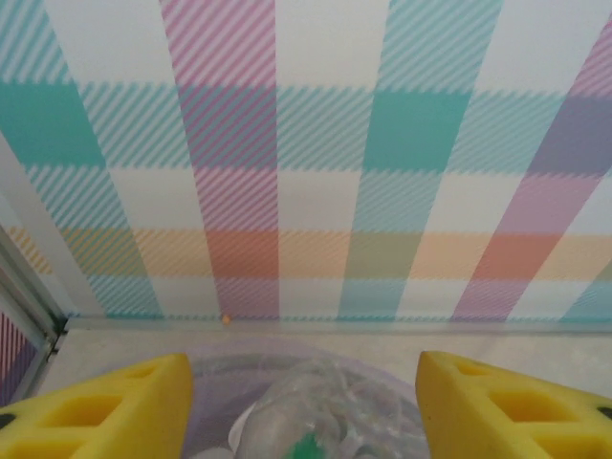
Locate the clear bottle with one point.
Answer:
(316,421)

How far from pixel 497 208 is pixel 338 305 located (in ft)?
0.818

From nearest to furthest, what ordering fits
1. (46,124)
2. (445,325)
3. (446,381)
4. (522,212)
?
1. (446,381)
2. (46,124)
3. (522,212)
4. (445,325)

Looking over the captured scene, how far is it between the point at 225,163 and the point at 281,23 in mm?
144

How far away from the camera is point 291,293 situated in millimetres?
528

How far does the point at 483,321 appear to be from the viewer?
568mm

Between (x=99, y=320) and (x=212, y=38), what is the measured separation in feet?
1.450

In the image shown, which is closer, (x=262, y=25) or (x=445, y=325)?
(x=262, y=25)

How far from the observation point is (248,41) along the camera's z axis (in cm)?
30.0

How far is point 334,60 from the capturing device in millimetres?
311

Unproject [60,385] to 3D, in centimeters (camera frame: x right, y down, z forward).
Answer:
(-30.4, 19.6, 47.0)

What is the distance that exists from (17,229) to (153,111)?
0.814ft

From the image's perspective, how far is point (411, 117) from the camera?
34.8 centimetres

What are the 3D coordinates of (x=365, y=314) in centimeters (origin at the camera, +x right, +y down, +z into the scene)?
(9.8, 12.5, 56.5)

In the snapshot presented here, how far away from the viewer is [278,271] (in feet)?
1.624

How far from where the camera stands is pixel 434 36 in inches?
11.77

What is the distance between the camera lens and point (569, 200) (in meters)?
0.419
